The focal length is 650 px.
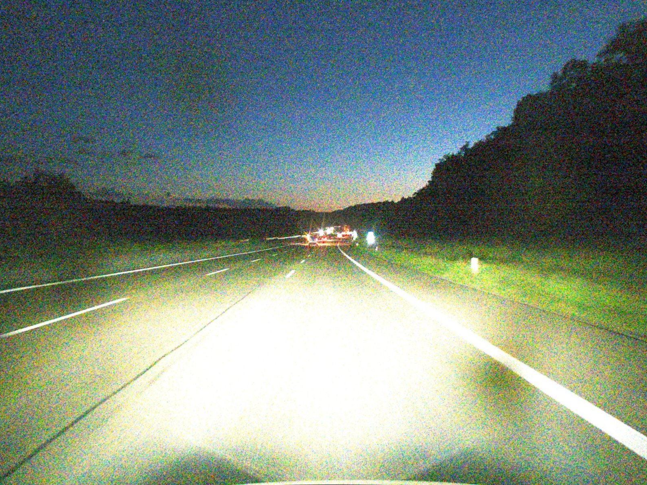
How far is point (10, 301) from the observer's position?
16.0 meters

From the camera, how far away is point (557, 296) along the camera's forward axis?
58.1 feet

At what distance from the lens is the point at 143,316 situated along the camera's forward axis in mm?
13494

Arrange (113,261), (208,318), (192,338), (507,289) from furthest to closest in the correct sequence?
1. (113,261)
2. (507,289)
3. (208,318)
4. (192,338)

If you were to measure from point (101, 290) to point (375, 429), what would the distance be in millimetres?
16205

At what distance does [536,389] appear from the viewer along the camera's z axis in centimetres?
715

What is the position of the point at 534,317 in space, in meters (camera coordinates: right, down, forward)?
(4.66, 1.57, 14.36)

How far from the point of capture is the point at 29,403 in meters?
6.18

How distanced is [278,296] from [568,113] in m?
60.6

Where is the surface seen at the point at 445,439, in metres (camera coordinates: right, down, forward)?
(0.98, 1.51, 5.25)

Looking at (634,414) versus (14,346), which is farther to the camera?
(14,346)

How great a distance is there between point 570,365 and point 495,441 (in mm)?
3872

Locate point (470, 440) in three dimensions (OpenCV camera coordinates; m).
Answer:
(1.18, 1.52, 5.24)

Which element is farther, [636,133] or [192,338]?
[636,133]

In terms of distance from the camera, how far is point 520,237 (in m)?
32.5

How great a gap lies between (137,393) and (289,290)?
14.5m

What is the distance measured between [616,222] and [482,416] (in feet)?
68.2

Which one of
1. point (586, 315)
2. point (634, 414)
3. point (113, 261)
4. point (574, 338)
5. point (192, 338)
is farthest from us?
point (113, 261)

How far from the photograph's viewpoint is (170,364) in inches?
324

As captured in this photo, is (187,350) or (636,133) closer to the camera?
(187,350)

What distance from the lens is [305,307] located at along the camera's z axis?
15.7 meters

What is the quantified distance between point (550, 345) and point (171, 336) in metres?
6.10

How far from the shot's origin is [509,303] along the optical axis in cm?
1759
